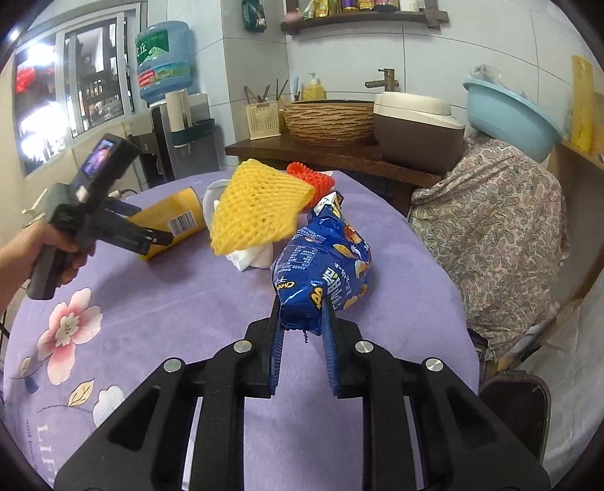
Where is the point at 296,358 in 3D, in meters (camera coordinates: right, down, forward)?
(-0.005, 0.090, 0.168)

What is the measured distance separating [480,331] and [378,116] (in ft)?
2.435

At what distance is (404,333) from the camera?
0.561 feet

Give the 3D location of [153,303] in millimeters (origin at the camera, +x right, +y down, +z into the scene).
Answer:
(-169, 66, 218)

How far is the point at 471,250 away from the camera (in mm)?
498

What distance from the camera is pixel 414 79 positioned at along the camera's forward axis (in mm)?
674

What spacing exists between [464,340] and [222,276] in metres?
0.254

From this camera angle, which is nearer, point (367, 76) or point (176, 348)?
point (176, 348)

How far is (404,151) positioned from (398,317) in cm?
44.3

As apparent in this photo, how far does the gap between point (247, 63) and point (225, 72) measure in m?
0.121

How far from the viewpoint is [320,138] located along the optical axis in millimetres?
656

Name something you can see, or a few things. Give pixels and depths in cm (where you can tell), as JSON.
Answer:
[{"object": "blue chip bag", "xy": [324, 264], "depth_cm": 12.9}, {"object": "can", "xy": [177, 222], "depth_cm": 27.7}, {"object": "water dispenser", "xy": [165, 112]}, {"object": "yellow foam net", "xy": [256, 206]}, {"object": "rice cooker", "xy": [415, 124], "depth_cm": 41.7}, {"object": "cloth-covered stand", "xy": [491, 233], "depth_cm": 44.0}]

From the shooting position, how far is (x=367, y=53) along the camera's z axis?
2.320ft

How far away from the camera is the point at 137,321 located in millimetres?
197

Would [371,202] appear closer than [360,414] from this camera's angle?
No

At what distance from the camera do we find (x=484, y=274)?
0.487 meters

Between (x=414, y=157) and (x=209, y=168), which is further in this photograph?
(x=209, y=168)

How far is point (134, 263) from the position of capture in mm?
273
